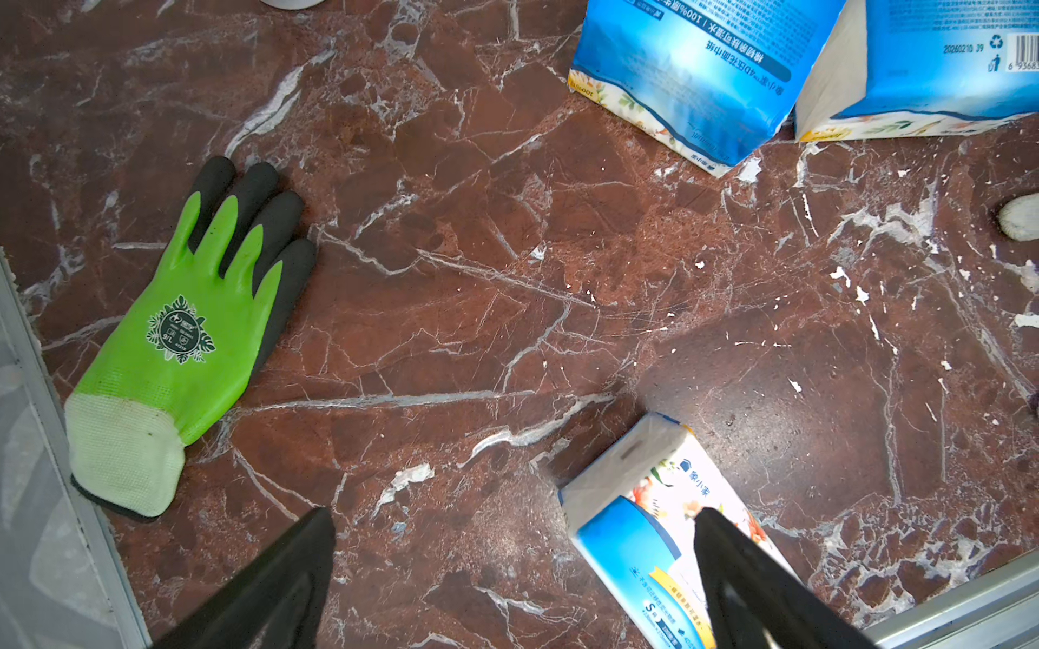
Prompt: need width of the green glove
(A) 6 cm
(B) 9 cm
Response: B

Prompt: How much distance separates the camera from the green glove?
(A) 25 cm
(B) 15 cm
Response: A

